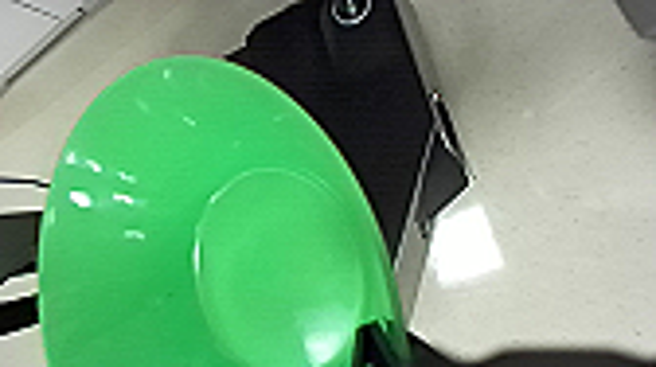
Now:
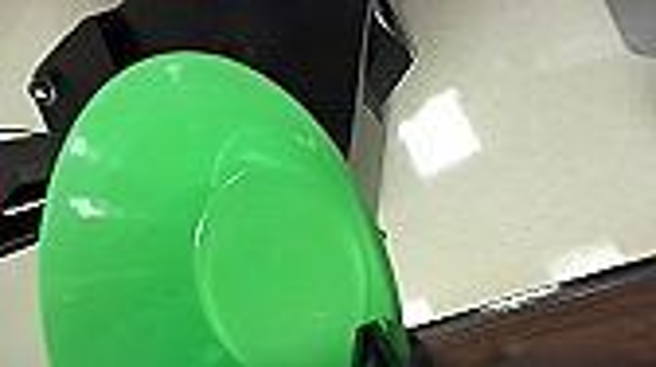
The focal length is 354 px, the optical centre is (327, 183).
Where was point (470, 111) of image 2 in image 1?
[517, 240]
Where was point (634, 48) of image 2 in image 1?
out of view
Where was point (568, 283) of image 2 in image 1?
out of view
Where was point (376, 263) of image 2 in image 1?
moved
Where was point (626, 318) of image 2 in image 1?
out of view
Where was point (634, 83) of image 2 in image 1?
out of view
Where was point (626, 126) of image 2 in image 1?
out of view
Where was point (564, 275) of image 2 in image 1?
out of view
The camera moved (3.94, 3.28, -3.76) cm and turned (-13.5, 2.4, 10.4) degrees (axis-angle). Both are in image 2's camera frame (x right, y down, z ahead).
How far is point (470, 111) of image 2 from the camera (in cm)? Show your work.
Same point in image 1: (517, 240)
Lens distortion: small
Corrected for the turn = (517, 240) rotated by (13.5, -2.4, -10.4) degrees = (498, 123)
Parallax in x = 498 − 470 = 28 px
Pixels from centre = 498 − 327 = 171 px
Depth = (focal length × move right − pixels from centre × move ahead) / parallax = (354 × 3.94 − 171 × (-3.76)) / 28 = (1394.76 − (-642.96)) / 28 = 2037.72 / 28 = 72.8 cm
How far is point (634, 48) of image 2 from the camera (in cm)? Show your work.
Same point in image 1: out of view, so can't triangulate
Depth by eye ≈ 59.6 cm
